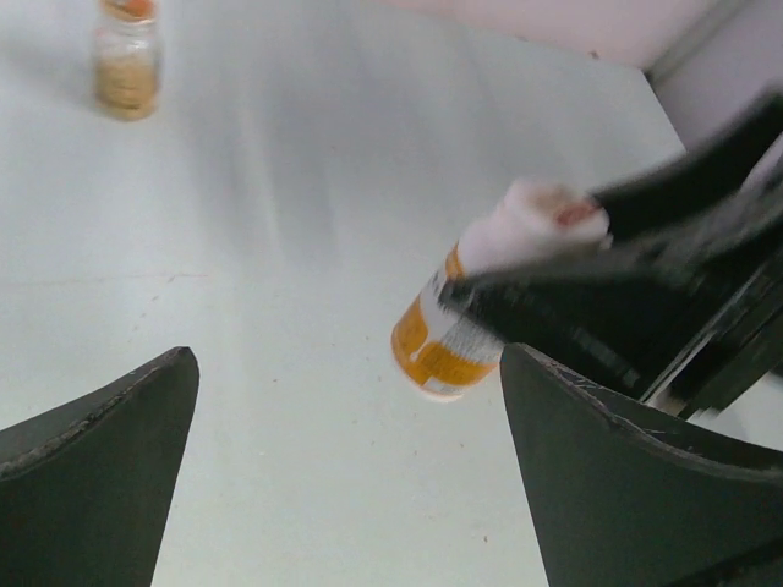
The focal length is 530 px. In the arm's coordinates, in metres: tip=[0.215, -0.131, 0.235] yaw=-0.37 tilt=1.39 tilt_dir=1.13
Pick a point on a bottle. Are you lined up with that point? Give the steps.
Bottle: at (127, 51)
Where the gripper would land if lowered vertically: (224, 488)
Offset right in the picture: about -0.116 m
Offset up in the picture: about 0.291 m
Picture right, in the arm's axes = (cos(yaw), sin(yaw)) = (cos(-0.37), sin(-0.37)) = (0.932, -0.362)
Picture up, in the arm's axes = (-sin(yaw), cos(yaw)) = (0.362, 0.932)
Move = offset right * picture right + offset up * picture up = -0.116 * (0.932, -0.362) + 0.291 * (0.362, 0.932) = (-0.003, 0.313) m
Target = tip + move = (0.215, -0.131) + (-0.003, 0.313) = (0.212, 0.182) m
Distance to move = sqrt((-0.003)^2 + 0.313^2) = 0.313 m
Lined up (within 0.02 m)? 0.313 >= 0.02, so no
